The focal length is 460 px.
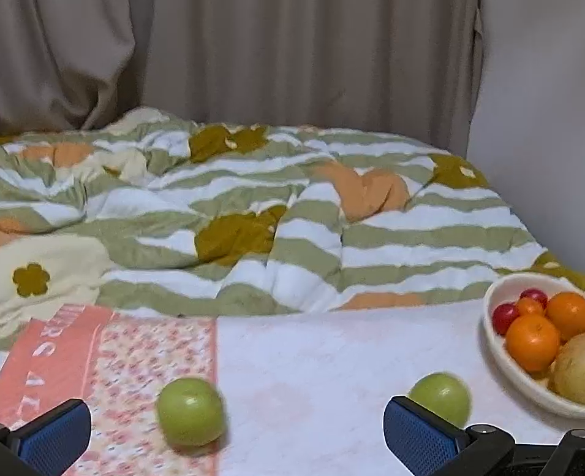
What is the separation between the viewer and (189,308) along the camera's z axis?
2.270ft

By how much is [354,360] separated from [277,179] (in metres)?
0.724

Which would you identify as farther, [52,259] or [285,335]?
[52,259]

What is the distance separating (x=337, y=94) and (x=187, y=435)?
1371 mm

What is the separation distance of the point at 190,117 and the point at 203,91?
0.096 meters

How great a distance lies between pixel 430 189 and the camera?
43.70 inches

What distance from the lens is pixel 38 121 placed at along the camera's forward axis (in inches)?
48.21

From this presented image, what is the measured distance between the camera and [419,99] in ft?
5.036

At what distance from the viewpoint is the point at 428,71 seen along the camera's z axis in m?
1.470

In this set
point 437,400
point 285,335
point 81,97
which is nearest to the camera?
point 437,400

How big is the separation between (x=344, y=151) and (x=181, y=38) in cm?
59.4

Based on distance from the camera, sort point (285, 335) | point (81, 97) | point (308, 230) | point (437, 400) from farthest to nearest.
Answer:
point (81, 97) → point (308, 230) → point (285, 335) → point (437, 400)

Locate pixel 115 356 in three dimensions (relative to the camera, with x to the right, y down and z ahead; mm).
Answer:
(-158, 104, 379)

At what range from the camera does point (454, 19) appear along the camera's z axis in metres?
1.334

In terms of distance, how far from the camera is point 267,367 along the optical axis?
0.389 metres

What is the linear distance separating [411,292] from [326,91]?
94.7cm

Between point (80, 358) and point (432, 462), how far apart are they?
346 millimetres

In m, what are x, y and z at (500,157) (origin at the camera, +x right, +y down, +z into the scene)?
(0.648, -0.263, 1.309)

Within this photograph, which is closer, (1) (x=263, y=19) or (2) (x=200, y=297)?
(2) (x=200, y=297)

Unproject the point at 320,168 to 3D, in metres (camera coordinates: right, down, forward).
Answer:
(0.066, -0.165, 1.078)

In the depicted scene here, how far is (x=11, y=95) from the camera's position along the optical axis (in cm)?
115.0

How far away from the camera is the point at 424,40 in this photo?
1.404 meters

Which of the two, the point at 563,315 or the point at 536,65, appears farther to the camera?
the point at 536,65
